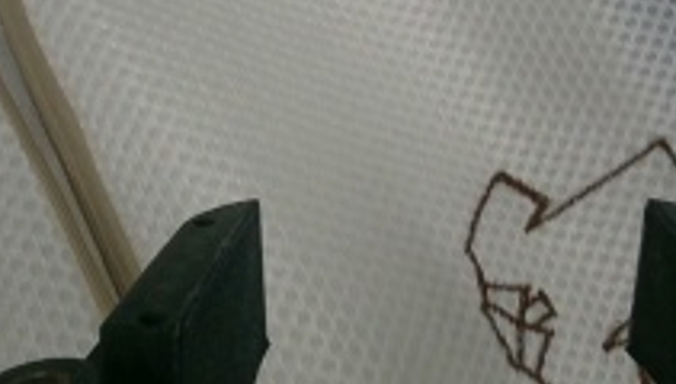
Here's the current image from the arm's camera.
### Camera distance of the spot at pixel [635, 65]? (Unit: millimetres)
168 millimetres

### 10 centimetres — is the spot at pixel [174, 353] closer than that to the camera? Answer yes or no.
yes

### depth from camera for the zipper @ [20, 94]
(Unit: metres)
0.160 metres

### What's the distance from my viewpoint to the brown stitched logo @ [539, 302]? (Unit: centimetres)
15.9 centimetres

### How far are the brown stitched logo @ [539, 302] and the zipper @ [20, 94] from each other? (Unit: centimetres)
12.6 centimetres

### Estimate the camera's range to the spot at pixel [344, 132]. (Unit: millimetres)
165 millimetres

